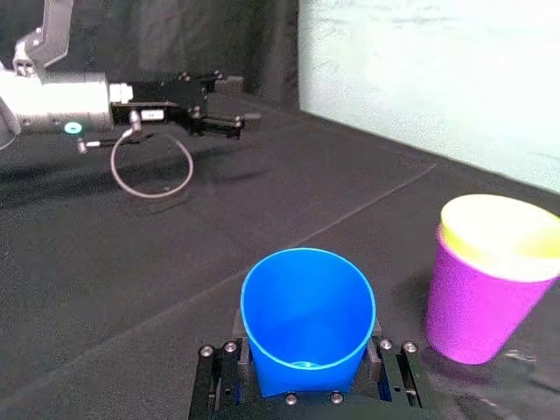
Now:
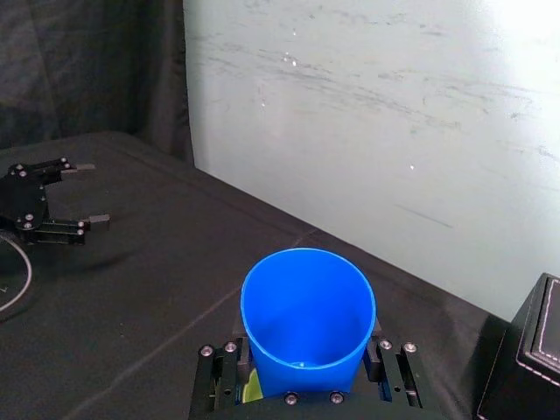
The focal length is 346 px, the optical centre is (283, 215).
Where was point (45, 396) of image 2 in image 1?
[213, 256]
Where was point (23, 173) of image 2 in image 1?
[187, 78]
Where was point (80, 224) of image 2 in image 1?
[237, 118]
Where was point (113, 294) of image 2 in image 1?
[256, 195]
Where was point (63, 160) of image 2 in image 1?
[216, 72]
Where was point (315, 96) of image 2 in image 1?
[436, 40]
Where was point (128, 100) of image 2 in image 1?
[245, 60]
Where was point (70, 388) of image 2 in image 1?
[233, 253]
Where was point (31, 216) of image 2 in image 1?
[198, 108]
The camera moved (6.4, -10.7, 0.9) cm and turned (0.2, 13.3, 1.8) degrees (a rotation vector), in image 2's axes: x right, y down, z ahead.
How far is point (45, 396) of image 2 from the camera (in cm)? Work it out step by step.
Same point in image 1: (213, 256)
Lens distortion: small
Corrected for the turn = (213, 256) rotated by (-0.2, -13.3, -1.8) degrees = (125, 264)
Shift in y = 264 - 396 = -132 px
Pixels from centre = 264 - 215 = 49 px
Depth = (focal length * move down - pixels from centre * move ahead) / shift = (346 * (-10.7) - 49 * 0.9) / (-132) = (-3702.2 - 44.1) / (-132) = -3746.3 / (-132) = 28.4 cm
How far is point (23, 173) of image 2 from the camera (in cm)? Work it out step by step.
Same point in image 1: (187, 78)
Lens distortion: small
Corrected for the turn = (187, 78) rotated by (-0.2, -13.3, -1.8) degrees = (88, 70)
Shift in y = 70 - 173 = -103 px
Pixels from centre = 70 - 215 = -145 px
Depth = (focal length * move down - pixels from centre * move ahead) / shift = (346 * (-10.7) - (-145) * 0.9) / (-103) = (-3702.2 - (-130.5)) / (-103) = -3571.7 / (-103) = 34.7 cm
